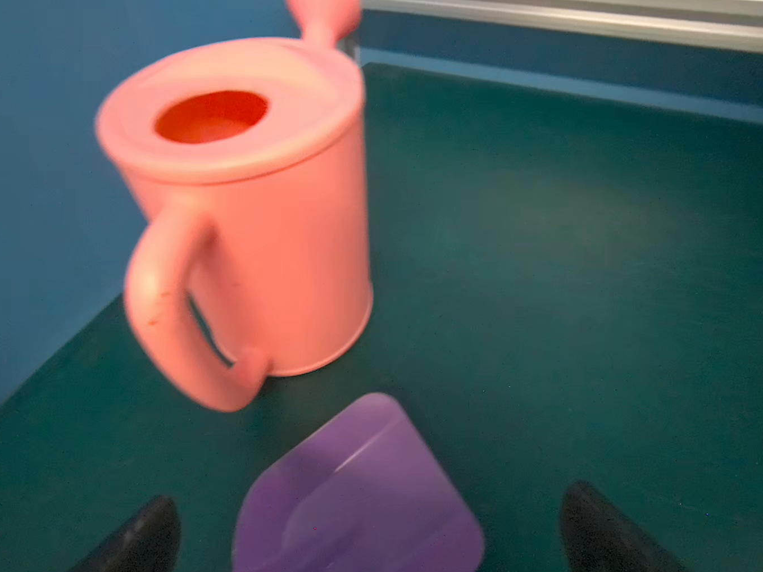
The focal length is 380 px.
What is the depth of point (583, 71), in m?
0.348
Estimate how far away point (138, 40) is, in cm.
23.5
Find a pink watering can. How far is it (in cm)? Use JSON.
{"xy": [204, 103], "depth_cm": 14.2}
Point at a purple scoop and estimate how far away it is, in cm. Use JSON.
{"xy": [357, 519], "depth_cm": 14.2}
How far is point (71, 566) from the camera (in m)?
0.149
